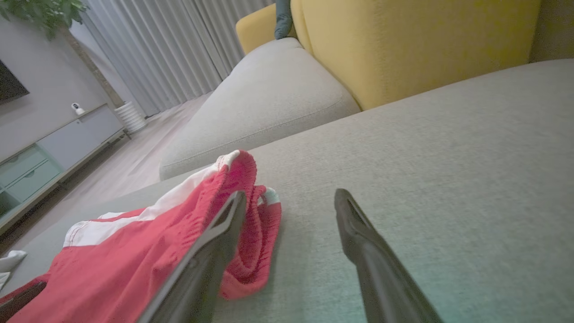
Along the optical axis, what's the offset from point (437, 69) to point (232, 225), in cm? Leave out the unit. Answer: -30.3
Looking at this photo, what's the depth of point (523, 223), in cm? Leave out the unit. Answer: 12.6
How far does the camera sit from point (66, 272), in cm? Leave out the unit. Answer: 20.5
